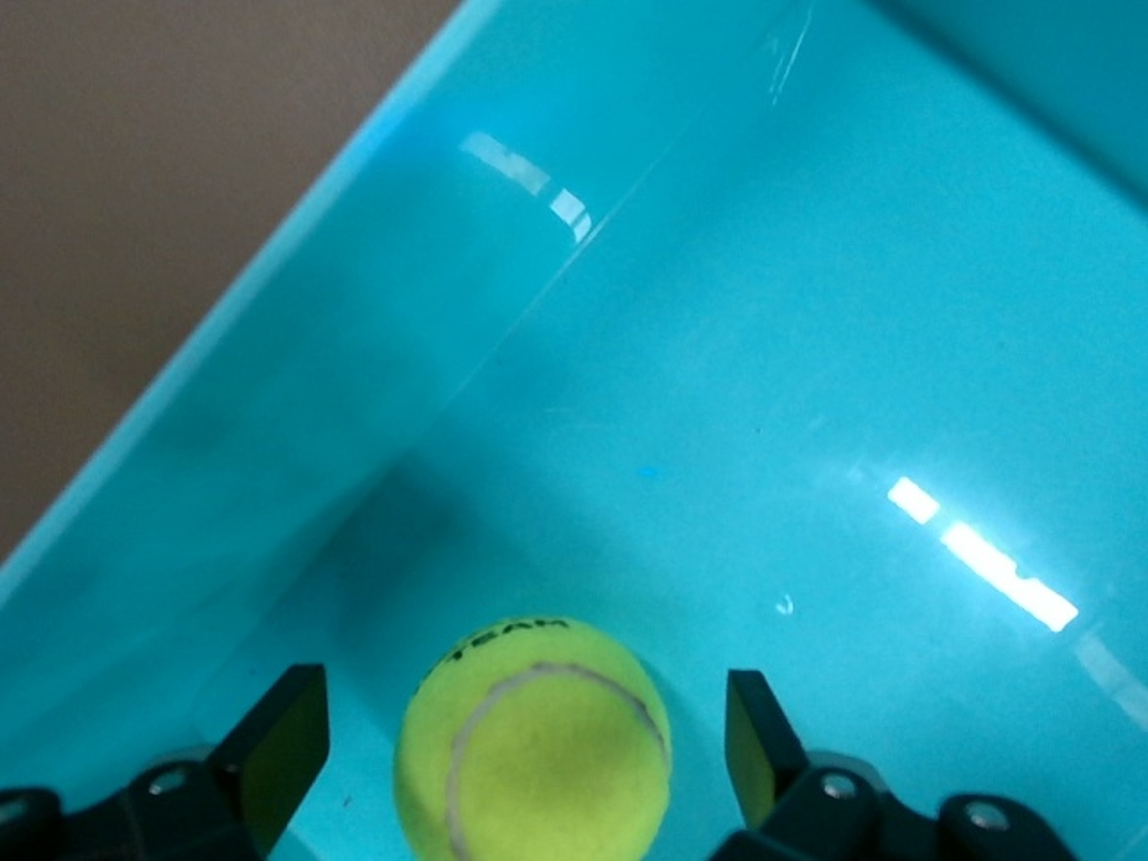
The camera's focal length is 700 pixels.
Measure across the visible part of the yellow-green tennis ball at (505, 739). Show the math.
Real size: about 5.9 cm
Endpoints: (399, 739), (669, 739)
Size in the image = 669 - 399 = 270 px
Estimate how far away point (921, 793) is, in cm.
19.6
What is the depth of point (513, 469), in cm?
20.6
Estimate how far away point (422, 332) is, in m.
0.166
